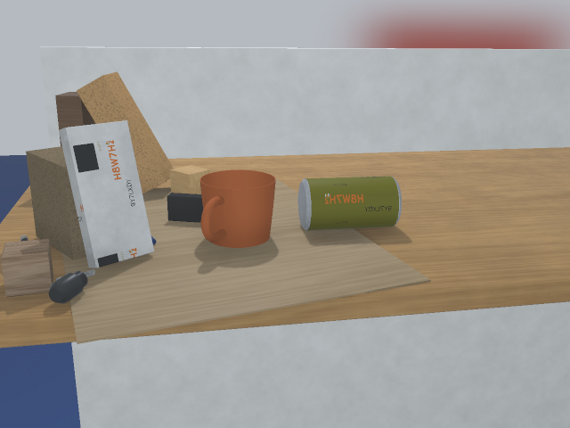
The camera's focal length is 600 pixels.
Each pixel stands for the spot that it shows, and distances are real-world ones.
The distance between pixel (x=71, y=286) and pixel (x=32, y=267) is 5.0 centimetres.
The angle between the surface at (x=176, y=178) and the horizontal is 90 deg.
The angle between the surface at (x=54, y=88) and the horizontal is 90 deg.
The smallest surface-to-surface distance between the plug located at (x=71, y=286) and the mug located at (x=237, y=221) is 13.3 centimetres.
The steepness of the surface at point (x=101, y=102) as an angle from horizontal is 90 deg.
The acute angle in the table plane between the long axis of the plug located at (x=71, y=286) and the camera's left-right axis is 74 deg.
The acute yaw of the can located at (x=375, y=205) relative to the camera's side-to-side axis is 9 deg.
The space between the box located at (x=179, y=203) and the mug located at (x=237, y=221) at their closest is 1.9 centimetres.
